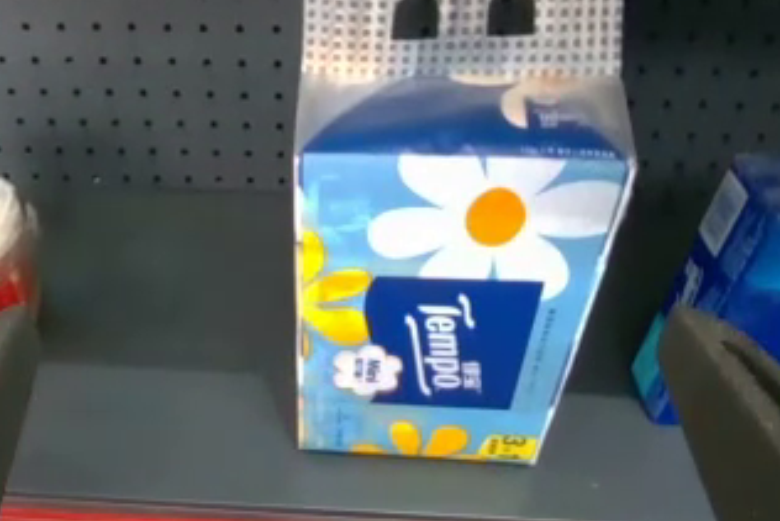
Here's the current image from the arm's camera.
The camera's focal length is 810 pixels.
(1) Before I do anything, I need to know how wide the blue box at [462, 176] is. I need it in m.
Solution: Side to side, the width of the blue box at [462, 176] is about 0.132 meters.
